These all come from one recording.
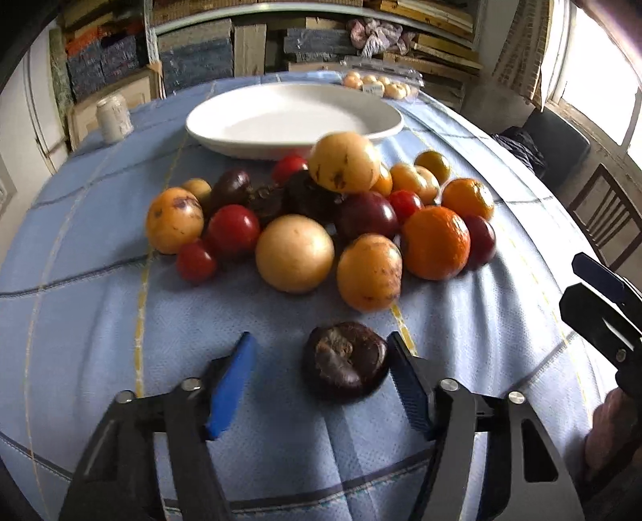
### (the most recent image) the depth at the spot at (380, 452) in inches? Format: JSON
{"estimate_in": 4}

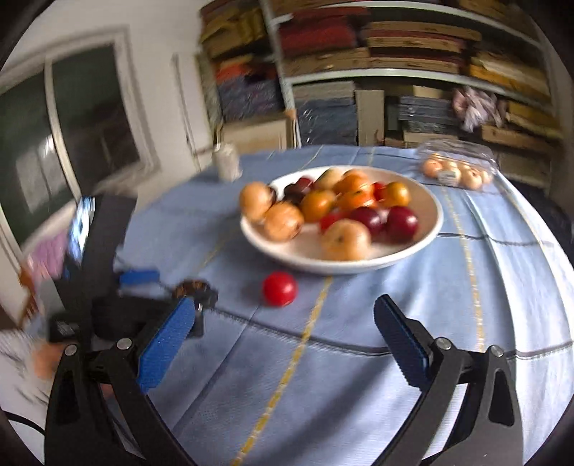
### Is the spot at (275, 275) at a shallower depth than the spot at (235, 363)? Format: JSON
{"estimate": false}

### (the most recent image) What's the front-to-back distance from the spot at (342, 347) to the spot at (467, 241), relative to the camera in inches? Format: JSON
{"estimate_in": 2}

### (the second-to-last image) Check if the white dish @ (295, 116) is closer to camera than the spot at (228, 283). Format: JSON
{"estimate": false}

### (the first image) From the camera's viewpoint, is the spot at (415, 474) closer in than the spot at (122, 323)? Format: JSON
{"estimate": true}

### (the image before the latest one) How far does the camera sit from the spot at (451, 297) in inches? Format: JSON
{"estimate_in": 6}

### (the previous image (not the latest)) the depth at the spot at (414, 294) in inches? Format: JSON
{"estimate_in": 6}

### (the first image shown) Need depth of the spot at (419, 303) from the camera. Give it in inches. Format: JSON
{"estimate_in": 6}

